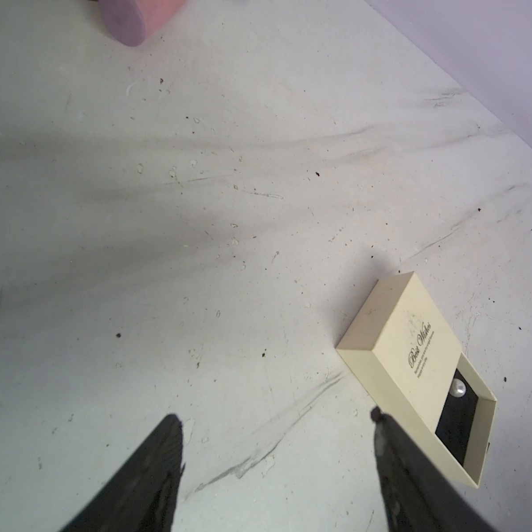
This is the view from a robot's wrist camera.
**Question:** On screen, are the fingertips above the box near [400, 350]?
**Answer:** No.

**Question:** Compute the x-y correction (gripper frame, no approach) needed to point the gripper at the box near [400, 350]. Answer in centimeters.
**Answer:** Right 8 centimeters; down 6 centimeters.

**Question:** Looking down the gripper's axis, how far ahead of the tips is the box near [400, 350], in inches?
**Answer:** 4 inches.

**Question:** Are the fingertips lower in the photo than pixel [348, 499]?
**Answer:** No.

